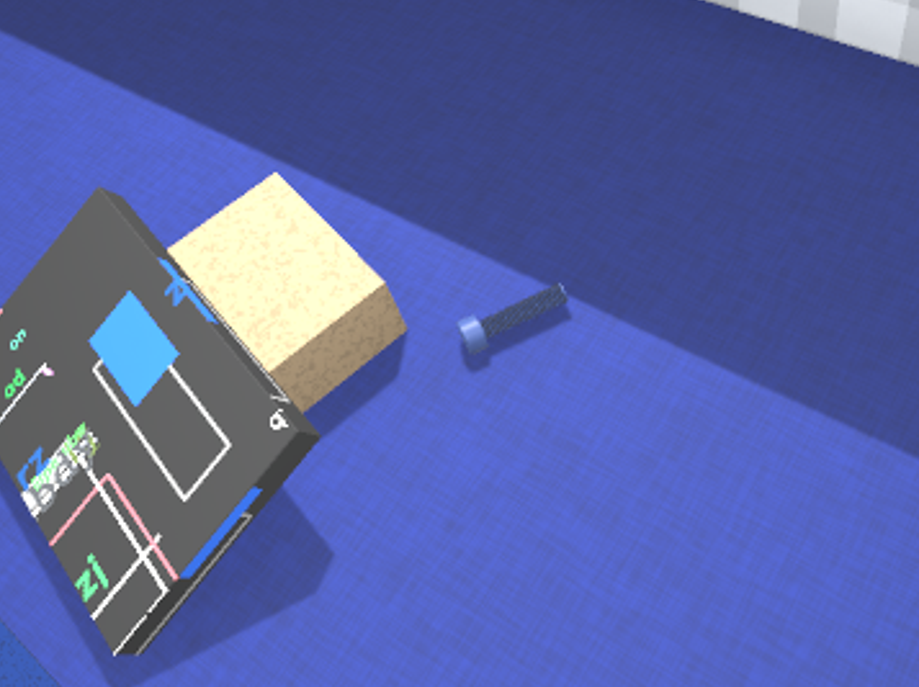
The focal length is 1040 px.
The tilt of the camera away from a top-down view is 32 deg.
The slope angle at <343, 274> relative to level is 0 deg.
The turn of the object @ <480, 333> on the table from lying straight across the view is 22 deg.
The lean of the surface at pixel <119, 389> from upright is 68 deg.
